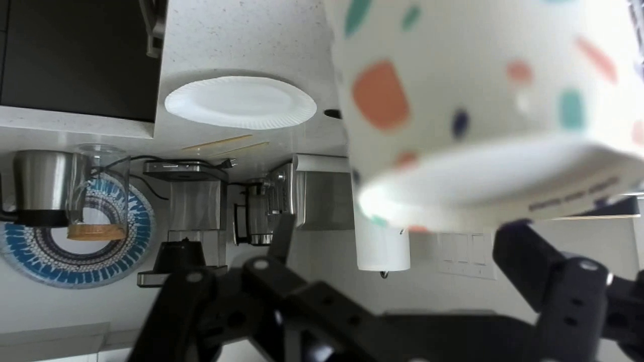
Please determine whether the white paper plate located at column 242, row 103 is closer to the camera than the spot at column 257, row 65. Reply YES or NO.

NO

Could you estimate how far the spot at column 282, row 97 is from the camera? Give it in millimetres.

Depth: 558 mm.

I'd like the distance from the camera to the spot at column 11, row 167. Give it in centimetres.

Its depth is about 90.2 cm.

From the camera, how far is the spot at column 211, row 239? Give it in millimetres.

Around 1153 mm.

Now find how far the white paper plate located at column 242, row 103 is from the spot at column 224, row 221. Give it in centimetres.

~71.3 cm

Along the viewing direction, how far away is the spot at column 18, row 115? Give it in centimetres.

The depth is 69.9 cm.

